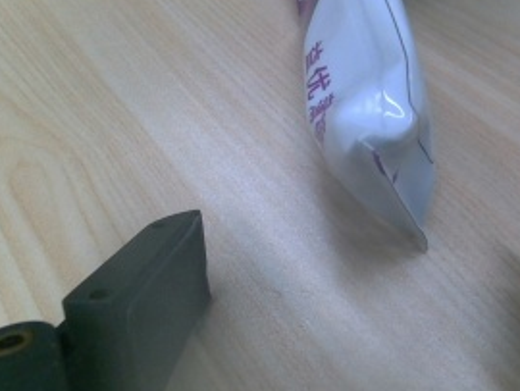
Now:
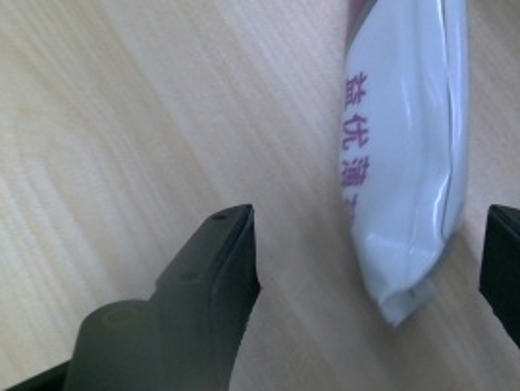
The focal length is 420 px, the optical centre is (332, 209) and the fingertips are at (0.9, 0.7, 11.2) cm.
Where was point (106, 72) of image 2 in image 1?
[86, 101]
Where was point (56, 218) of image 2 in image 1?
[9, 231]
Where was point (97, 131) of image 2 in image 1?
[69, 147]
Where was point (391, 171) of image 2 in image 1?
[353, 82]
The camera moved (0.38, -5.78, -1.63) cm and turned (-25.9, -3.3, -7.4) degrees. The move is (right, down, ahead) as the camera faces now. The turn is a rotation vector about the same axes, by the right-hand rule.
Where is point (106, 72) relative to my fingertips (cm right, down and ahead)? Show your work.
In image 1: (86, 101)
Lens distortion: small
Corrected for the turn = (86, 101) rotated by (25.9, 3.3, 7.4) degrees = (87, -180)
Disparity in y = -180 - 72 = -252 px
Pixels from centre = -180 - 209 = -389 px
Depth = (focal length * move down - pixels from centre * move ahead) / disparity = (420 * (-5.78) - (-389) * (-1.63)) / (-252) = (-2427.6 - 634.07) / (-252) = -3061.67 / (-252) = 12.1 cm
Right of the camera = (x - centre x) * depth / focal length = (106 - 332) * 12.1 / 420 = -6.5 cm
Down from the camera = (y - centre y) * depth / focal length = (72 - 209) * 12.1 / 420 = -3.9 cm
From the fingertips = (right, down, depth) - fingertips = (-6.5, -3.9, 12.1) - (0.9, 0.7, 11.2) = (-7.4, -4.6, 0.9) cm
Between the fingers? no
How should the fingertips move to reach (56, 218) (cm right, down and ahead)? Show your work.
In image 1: (9, 231)
Lens distortion: small
Corrected for the turn = (9, 231) rotated by (25.9, 3.3, 7.4) degrees = (27, -10)
Disparity in y = -10 - 218 = -228 px
Pixels from centre = -10 - 209 = -219 px
Depth = (focal length * move down - pixels from centre * move ahead) / disparity = (420 * (-5.78) - (-219) * (-1.63)) / (-228) = (-2427.6 - 356.97) / (-228) = -2784.57 / (-228) = 12.2 cm
Right of the camera = (x - centre x) * depth / focal length = (56 - 332) * 12.2 / 420 = -8.0 cm
Down from the camera = (y - centre y) * depth / focal length = (218 - 209) * 12.2 / 420 = 0.3 cm
From the fingertips = (right, down, depth) - fingertips = (-8.0, 0.3, 12.2) - (0.9, 0.7, 11.2) = (-8.9, -0.4, 1.0) cm
Between the fingers? no
